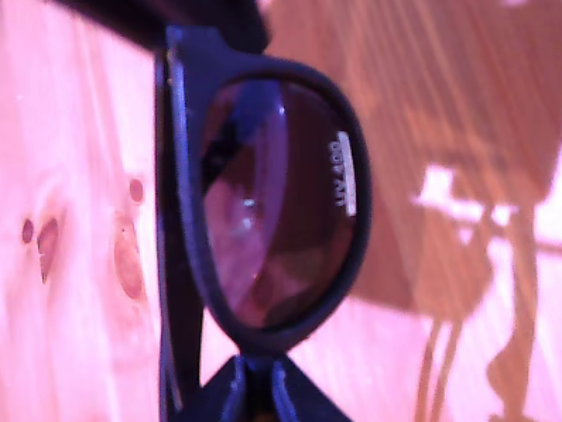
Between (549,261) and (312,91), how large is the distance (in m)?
0.113

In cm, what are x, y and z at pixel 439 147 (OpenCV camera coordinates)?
(5.5, -2.2, 22.7)

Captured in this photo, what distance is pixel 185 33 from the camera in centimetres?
11.7

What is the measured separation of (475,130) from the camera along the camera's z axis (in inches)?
8.67

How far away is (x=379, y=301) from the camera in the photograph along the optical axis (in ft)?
0.776

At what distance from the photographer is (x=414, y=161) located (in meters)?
0.233

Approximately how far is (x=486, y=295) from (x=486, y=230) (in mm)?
21

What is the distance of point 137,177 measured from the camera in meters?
0.331

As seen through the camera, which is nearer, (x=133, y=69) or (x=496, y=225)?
(x=496, y=225)

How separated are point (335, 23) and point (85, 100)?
173 mm

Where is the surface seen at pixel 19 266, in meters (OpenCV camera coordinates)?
(-0.168, 0.035, 0.400)

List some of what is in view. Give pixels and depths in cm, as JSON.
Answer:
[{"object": "stickered lens", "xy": [277, 202], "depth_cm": 12.1}]

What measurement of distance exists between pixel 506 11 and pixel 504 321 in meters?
0.100

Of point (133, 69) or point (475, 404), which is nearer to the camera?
point (475, 404)

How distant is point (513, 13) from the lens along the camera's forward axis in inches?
8.52

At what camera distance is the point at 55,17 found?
396 mm

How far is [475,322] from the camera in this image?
21.4 cm
